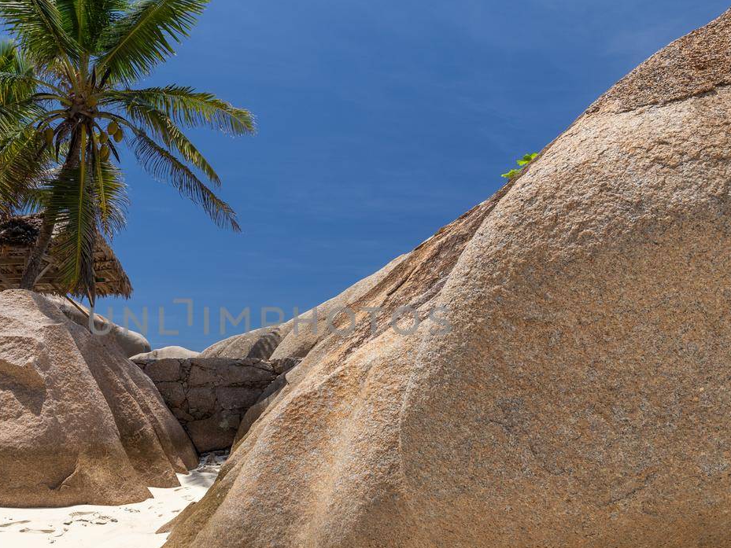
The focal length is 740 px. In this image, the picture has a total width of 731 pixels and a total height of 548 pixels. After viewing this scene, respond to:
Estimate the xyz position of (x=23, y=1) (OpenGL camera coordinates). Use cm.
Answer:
(-564, 452, -1180)

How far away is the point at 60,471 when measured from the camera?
4.81m

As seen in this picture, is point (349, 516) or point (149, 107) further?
point (149, 107)

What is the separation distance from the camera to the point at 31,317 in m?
5.47

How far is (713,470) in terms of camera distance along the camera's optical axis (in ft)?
6.97

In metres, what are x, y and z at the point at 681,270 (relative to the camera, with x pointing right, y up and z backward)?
(0.86, 0.01, -2.16)

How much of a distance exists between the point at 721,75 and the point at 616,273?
81 cm

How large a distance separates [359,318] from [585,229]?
145cm

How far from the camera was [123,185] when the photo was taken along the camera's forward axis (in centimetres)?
1343

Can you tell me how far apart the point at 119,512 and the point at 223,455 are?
146 inches

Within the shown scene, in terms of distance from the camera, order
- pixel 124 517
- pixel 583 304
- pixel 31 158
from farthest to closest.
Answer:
pixel 31 158 > pixel 124 517 > pixel 583 304

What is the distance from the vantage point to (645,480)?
2.13m

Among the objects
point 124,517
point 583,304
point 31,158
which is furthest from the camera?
point 31,158

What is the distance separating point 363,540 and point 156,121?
11715 millimetres

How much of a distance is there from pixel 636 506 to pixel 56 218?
11416 mm

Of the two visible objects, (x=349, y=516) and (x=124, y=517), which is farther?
(x=124, y=517)

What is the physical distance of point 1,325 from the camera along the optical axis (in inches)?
209

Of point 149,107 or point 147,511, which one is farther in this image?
point 149,107

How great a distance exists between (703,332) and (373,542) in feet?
3.79

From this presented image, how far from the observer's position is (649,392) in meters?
2.14

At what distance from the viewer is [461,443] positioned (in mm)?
2188

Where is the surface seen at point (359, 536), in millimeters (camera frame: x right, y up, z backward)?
(-21, -864, -2390)

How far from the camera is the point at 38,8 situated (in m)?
11.7
